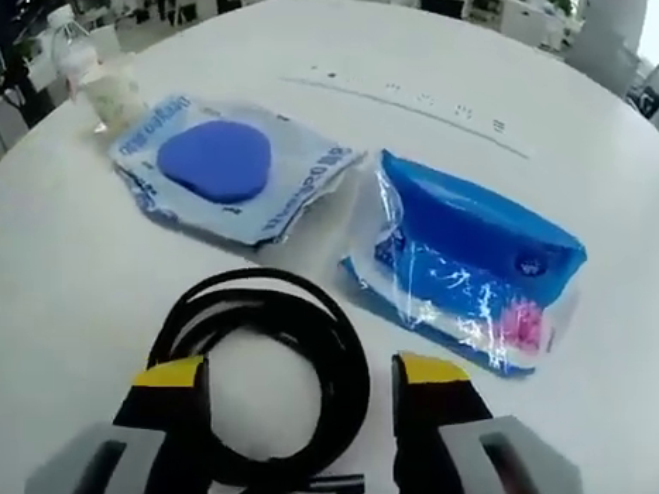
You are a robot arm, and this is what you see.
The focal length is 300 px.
> Who is nearer to the camera, the spot at (227, 209) or the spot at (281, 47)?
the spot at (227, 209)
> Distance between the spot at (107, 254) and the spot at (339, 109) please
24.0 centimeters
> Find the real distance, not the image one, between the spot at (281, 47) and the spot at (227, 209).
35.0 centimeters
> Would you say the spot at (339, 109) sits under 20 centimeters away from the camera? Answer yes or no.
no
> How far into the scene is the spot at (107, 254), counting from the camera?
17.2 centimeters
> Not the pixel distance, the real one: how far is the spot at (239, 43) from the spot at (295, 239)?
44.7 centimeters
> What's the distance from my viewpoint to the spot at (239, 43)?
41.9 centimeters
> The spot at (448, 244) is less than 30 centimeters from camera, true? Answer yes or no.
yes
